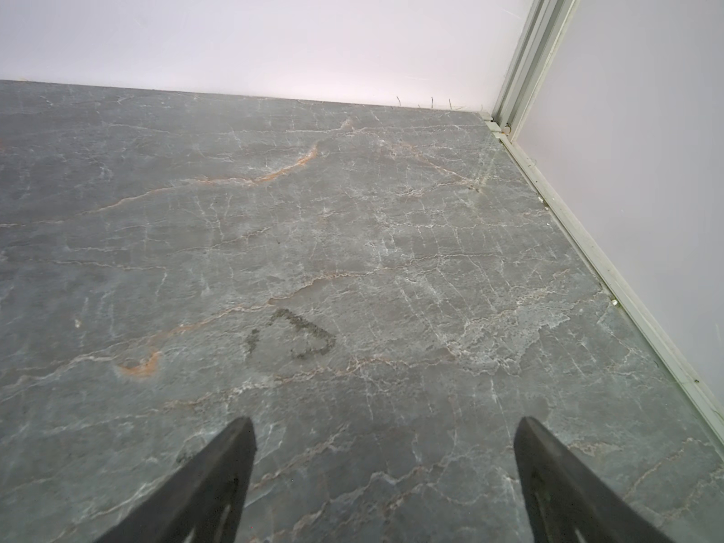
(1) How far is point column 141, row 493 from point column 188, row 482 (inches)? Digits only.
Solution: 3.5
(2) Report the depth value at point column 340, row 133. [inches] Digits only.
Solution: 13.0
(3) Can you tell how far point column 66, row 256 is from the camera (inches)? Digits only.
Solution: 8.1
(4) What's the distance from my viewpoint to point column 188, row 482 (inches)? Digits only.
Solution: 3.1
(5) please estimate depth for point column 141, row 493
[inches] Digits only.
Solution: 5.4
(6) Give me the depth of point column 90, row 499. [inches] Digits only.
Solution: 5.4
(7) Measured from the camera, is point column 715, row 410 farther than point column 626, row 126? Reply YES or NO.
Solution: NO.
